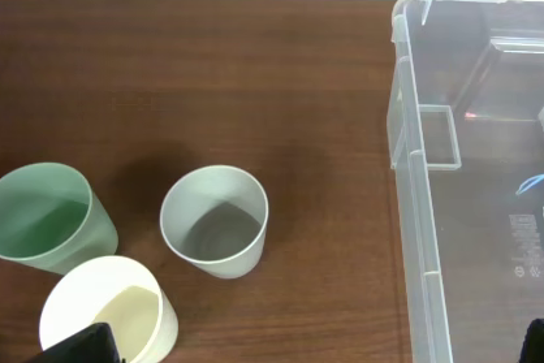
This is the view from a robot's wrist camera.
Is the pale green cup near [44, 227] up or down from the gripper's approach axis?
down
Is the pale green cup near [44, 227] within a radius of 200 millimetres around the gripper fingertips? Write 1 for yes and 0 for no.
0
